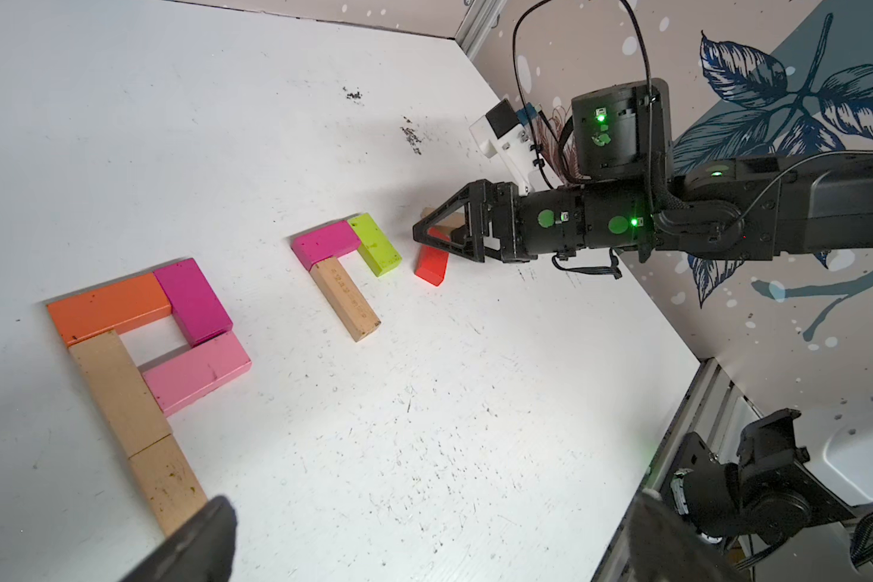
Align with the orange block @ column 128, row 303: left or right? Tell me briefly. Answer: It's left for the orange block @ column 128, row 303.
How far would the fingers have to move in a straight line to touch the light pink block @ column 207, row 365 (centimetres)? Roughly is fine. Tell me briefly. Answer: roughly 24 cm
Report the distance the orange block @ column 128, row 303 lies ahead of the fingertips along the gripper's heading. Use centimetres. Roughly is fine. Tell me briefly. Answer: 17 cm in the pointing direction.
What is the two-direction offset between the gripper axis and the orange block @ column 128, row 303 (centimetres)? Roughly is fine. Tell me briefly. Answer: You'd move 20 cm left and 4 cm down.
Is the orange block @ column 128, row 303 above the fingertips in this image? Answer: Yes.
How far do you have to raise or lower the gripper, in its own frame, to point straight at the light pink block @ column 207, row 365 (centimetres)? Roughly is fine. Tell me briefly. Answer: You'd move 8 cm down.
